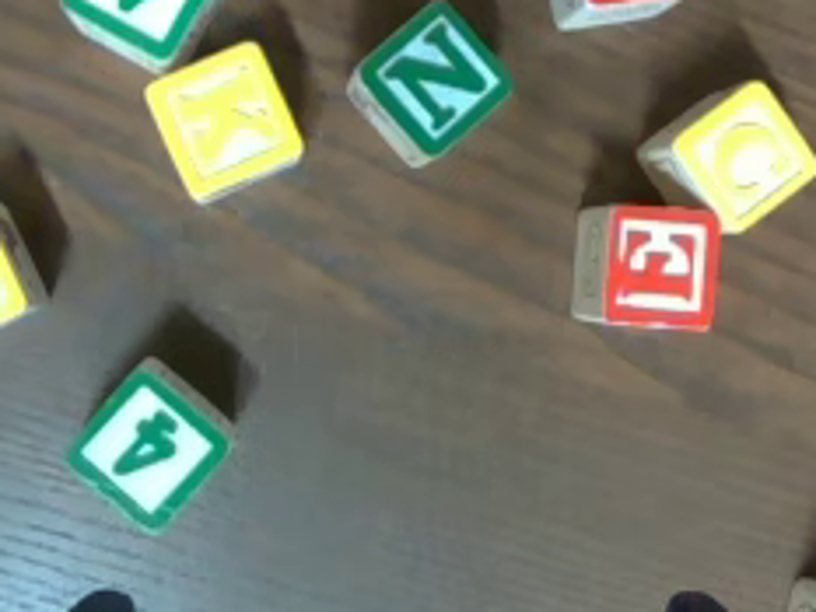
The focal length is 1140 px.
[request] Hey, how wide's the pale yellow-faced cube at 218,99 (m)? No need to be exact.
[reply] around 0.03 metres
